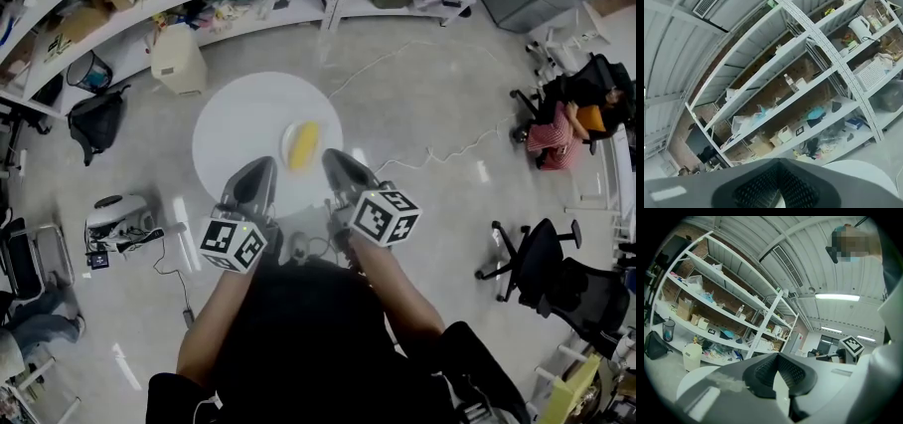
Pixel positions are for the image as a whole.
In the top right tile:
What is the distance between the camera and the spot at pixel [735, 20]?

142.7 centimeters

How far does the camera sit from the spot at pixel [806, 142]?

155.7 centimeters

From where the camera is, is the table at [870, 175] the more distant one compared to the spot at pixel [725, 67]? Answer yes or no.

No

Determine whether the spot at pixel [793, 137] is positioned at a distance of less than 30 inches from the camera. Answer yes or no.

No

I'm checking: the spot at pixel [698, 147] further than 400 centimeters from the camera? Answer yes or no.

No

